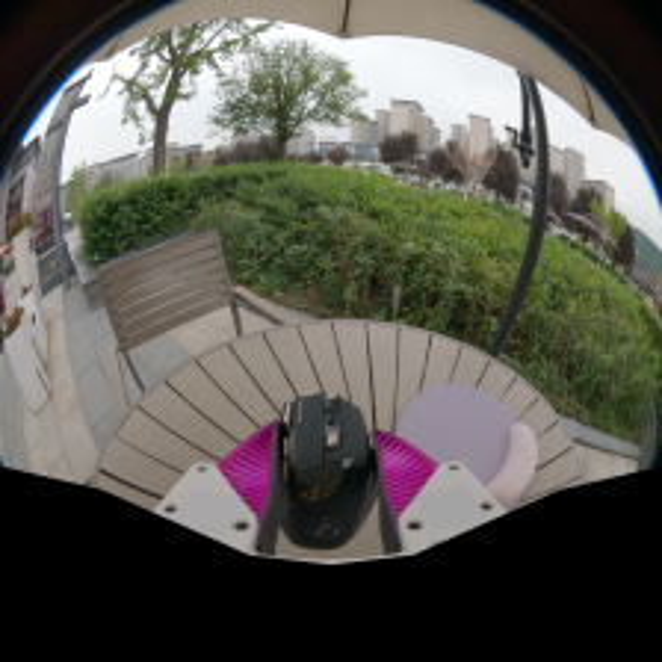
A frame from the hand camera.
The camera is 31 centimeters above the table.
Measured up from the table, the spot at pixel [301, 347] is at 0 centimeters.
